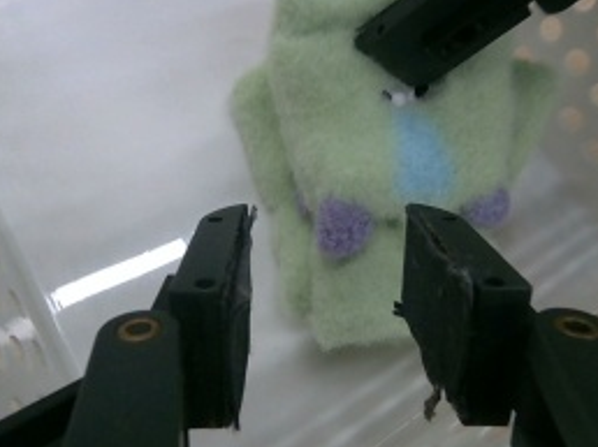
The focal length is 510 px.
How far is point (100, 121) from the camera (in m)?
0.180
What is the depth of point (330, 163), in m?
0.138
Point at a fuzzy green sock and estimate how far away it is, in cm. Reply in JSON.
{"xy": [362, 147], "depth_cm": 14.0}
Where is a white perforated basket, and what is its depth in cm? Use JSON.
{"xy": [24, 59], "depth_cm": 18.2}
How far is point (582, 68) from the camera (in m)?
0.179
